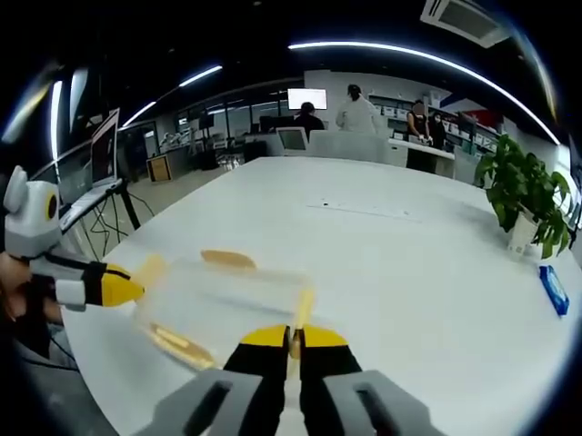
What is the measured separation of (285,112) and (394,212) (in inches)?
160.76

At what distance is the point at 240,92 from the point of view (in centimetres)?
351.9

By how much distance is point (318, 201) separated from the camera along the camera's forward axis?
492mm

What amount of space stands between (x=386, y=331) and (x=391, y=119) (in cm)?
402.8

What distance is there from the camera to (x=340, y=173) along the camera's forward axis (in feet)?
2.359

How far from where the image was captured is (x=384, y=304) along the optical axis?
21.7 cm

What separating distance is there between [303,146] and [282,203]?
150.9 centimetres

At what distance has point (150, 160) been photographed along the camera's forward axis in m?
3.404

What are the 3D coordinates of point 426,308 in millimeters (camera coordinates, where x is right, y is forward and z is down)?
(184, 199, 105)

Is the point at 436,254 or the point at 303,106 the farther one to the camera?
the point at 303,106

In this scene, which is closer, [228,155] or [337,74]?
[337,74]

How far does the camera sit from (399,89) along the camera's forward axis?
98.58 inches

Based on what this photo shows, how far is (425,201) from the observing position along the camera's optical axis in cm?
49.1

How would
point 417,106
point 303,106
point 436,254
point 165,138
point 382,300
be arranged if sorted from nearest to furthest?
point 382,300
point 436,254
point 303,106
point 417,106
point 165,138

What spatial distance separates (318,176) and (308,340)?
0.652 metres

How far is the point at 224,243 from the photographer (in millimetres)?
350

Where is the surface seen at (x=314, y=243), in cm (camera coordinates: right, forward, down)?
(3.9, 33.9, 2.1)

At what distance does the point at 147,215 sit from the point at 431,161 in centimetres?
415.4

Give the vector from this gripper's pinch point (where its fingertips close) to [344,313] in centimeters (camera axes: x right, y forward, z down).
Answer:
(5.3, 8.6, 4.5)

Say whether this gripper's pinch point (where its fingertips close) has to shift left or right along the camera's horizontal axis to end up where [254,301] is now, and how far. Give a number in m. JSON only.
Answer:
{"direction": "left", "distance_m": 0.060}

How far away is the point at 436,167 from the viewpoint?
2.101 meters

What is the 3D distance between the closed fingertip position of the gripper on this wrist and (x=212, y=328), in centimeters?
13.8

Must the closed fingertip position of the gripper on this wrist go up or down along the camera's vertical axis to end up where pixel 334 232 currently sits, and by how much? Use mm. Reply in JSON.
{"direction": "up", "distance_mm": 55}

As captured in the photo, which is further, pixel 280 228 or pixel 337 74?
pixel 337 74

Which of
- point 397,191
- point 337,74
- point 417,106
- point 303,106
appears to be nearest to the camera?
point 397,191

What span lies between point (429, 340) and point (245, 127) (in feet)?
15.642

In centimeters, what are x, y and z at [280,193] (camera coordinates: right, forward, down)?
(-3.3, 54.8, -11.0)
